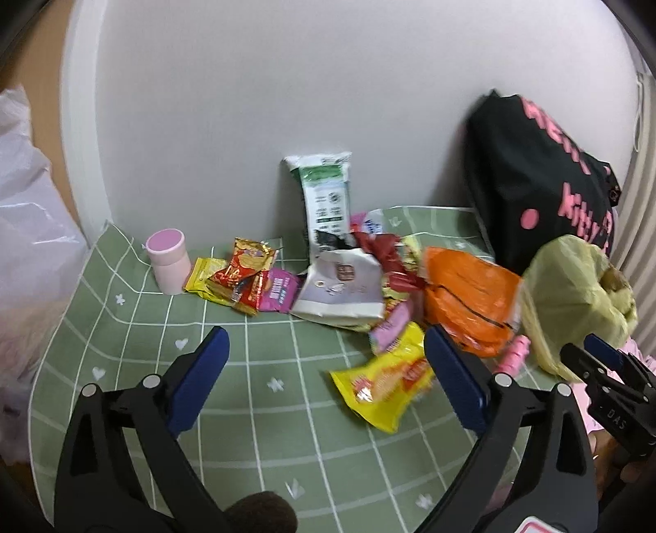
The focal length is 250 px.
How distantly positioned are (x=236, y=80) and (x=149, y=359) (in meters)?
0.311

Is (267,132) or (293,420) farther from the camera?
(267,132)

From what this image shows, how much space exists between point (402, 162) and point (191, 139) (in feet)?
0.933

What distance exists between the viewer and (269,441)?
0.545 ft

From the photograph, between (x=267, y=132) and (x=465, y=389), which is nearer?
(x=465, y=389)

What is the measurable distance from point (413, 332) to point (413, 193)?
0.223m

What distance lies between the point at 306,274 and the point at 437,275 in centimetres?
16.1

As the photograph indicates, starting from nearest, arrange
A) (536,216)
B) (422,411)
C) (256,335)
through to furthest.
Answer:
(422,411)
(256,335)
(536,216)

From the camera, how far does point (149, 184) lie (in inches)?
10.02

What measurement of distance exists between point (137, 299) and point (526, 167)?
577 millimetres

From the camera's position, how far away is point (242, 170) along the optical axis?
0.285 metres

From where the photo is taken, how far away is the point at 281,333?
10.07 inches

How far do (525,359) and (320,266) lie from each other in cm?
31.5

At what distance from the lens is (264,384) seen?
0.681ft

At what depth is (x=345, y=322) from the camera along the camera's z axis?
0.823 ft

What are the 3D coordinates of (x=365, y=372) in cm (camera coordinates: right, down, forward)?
(3.8, 10.4, 22.0)

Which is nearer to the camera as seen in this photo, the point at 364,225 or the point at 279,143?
the point at 279,143

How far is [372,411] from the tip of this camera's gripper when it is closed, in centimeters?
12.2

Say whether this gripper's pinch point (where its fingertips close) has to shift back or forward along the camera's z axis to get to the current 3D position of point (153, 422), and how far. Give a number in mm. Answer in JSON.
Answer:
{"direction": "back", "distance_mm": 84}

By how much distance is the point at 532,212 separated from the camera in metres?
0.297

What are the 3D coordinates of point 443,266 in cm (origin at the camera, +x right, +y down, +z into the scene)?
(14.7, 0.5, 28.9)

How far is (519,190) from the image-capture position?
28.8 centimetres

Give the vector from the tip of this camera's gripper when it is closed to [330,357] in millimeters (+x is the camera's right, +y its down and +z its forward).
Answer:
(5, 61, 112)

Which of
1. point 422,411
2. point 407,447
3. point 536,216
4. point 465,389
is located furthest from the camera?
point 536,216

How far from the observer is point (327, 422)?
0.187 metres

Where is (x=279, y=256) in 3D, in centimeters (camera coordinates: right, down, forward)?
(-6.3, -0.9, 33.8)

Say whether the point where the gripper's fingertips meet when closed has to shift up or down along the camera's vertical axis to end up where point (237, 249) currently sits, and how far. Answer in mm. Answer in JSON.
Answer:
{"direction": "up", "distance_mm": 51}
